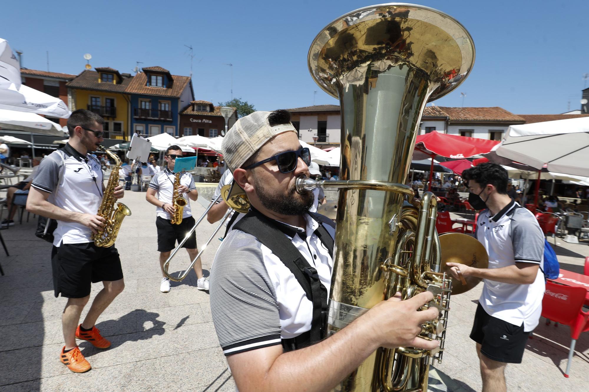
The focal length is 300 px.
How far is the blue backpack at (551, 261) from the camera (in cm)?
252.9
